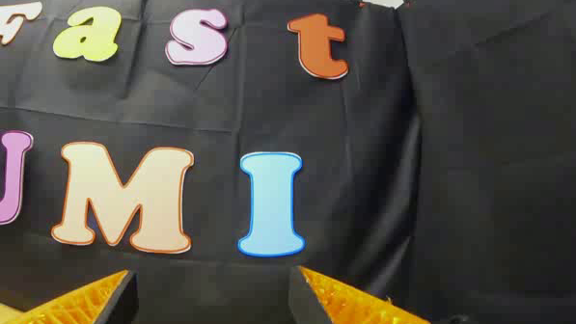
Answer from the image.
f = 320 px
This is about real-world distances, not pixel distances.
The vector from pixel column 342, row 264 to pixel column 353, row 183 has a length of 26.2 cm.
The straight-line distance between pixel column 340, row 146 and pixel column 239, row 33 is 52.0 cm.
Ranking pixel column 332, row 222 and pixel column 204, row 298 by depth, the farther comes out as pixel column 332, row 222.
